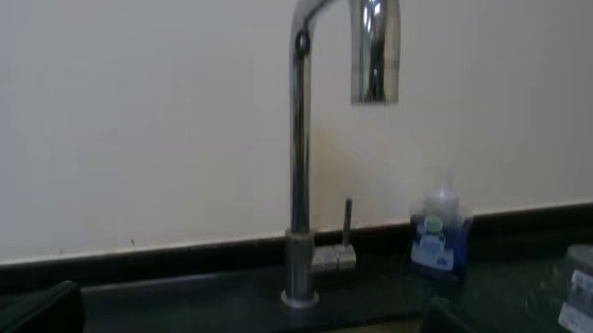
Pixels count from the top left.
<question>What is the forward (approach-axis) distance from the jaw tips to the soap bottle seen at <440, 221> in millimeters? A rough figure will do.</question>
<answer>323 mm.</answer>
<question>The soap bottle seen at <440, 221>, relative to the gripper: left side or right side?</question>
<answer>Right.</answer>
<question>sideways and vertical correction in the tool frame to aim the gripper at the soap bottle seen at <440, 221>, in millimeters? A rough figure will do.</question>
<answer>248 mm right and 185 mm down.</answer>
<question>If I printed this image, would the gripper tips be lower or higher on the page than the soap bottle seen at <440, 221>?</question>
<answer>Lower.</answer>
